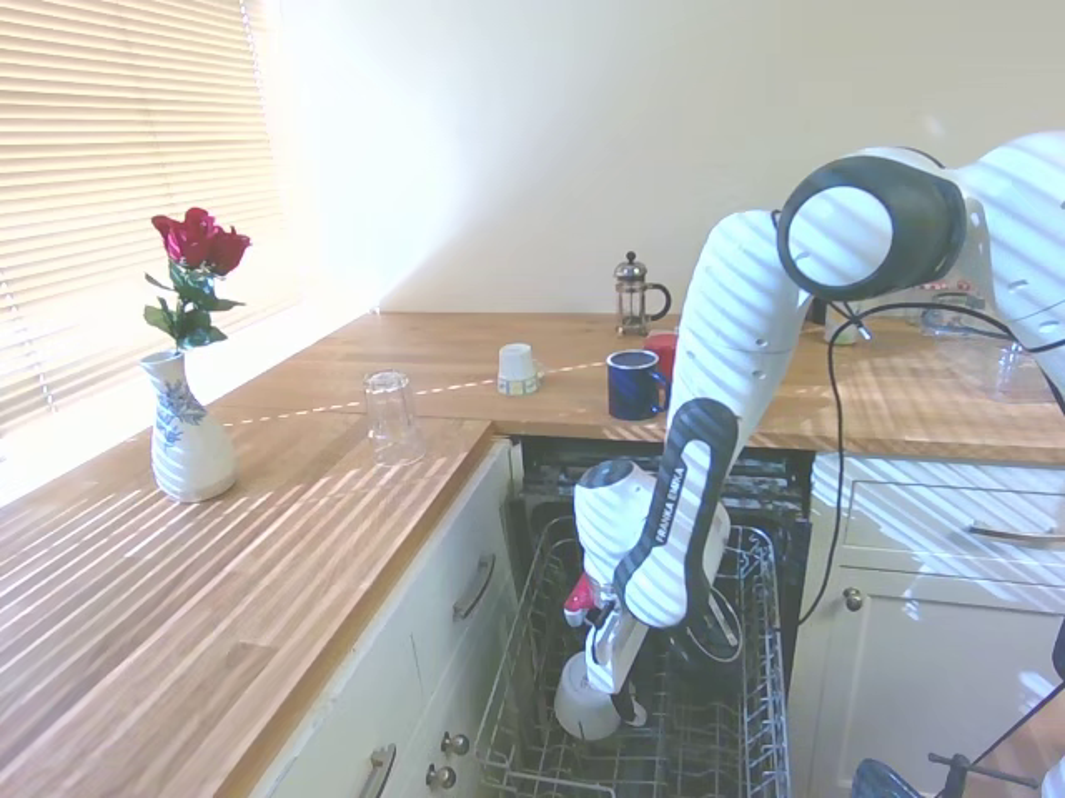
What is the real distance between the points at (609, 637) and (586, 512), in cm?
15.0
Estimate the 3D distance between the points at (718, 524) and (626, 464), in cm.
12.1
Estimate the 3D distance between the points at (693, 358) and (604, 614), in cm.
34.0
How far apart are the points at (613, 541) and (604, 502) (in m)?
0.049
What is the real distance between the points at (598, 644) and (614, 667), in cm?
3.7
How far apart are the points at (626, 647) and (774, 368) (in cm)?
39.9
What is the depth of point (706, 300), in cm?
59.7
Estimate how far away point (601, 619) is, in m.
0.772
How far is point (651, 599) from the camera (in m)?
0.653
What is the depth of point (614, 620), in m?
0.788
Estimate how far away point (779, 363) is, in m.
0.605
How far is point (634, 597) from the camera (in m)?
0.665
